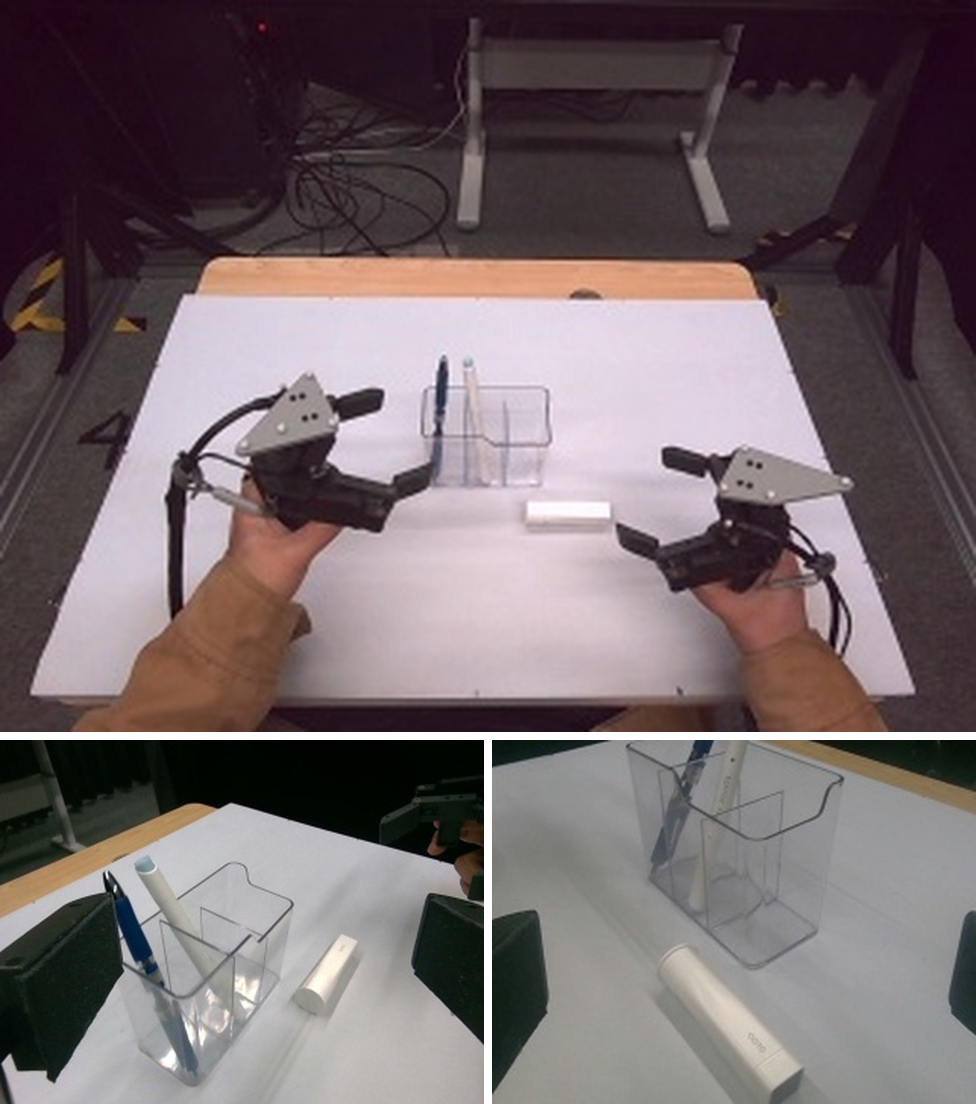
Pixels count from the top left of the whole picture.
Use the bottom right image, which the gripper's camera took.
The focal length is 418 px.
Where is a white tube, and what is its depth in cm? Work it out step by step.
Position in the image: (728, 1022)
Endpoints: (662, 959), (787, 1092)
Span in the image = √((787 - 662)² + (1092 - 959)²) = 183 px
Physical span ≈ 8.7 cm
Depth = focal length × physical span / span in the image = 418 × 8.7 / 183 = 19.9 cm
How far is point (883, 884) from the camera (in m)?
0.304
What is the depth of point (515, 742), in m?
0.798
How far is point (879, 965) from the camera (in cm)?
24.1
